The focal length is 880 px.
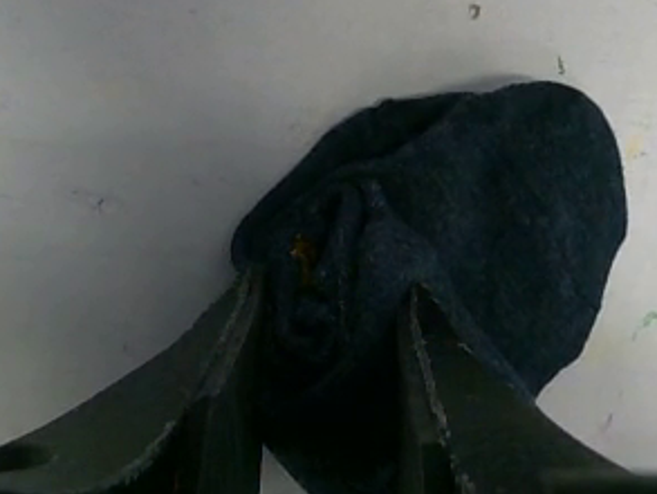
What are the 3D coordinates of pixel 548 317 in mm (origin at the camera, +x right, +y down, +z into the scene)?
(46, 15, 181)

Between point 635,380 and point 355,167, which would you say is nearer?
point 355,167

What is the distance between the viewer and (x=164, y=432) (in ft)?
0.28

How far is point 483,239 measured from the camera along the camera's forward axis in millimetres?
169

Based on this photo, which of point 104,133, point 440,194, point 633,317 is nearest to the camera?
point 104,133

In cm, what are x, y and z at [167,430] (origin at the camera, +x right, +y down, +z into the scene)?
(-1.5, 1.7, 8.5)

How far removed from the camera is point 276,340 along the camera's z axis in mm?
143

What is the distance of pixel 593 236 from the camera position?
185 millimetres

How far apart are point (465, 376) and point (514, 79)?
8.9 cm

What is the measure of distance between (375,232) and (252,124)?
0.03 m

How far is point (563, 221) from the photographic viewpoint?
0.577ft

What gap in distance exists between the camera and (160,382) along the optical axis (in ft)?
0.32

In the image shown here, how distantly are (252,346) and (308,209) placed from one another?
38 millimetres

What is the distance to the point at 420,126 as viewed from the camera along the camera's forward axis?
161 millimetres

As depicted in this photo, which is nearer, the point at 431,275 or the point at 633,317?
the point at 431,275

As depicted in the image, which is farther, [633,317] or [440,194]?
[633,317]

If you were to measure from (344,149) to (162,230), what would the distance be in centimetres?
3.5

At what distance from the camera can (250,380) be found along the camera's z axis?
0.391ft

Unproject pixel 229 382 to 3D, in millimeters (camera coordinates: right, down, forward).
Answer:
(-11, 15, 102)

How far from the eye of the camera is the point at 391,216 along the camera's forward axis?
0.505 ft

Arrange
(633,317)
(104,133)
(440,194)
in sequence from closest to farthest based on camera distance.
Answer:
(104,133), (440,194), (633,317)

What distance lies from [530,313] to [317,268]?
0.05 meters

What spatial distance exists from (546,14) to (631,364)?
10.1 centimetres
